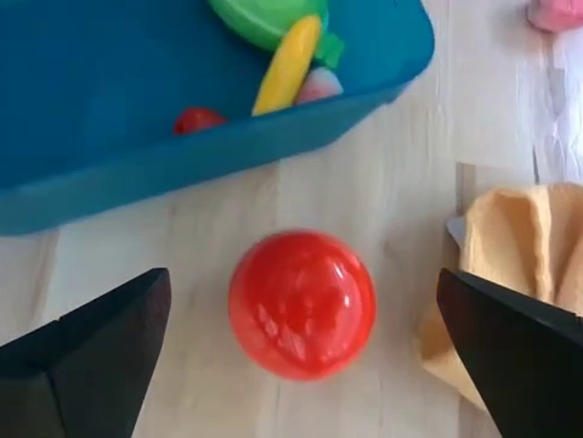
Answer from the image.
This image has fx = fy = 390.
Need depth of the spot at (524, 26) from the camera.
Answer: approximately 0.22 metres
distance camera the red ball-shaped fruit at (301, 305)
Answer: approximately 0.13 metres
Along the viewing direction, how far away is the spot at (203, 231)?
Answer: approximately 0.17 metres
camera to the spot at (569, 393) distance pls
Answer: approximately 0.07 metres
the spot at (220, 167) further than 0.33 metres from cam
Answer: no
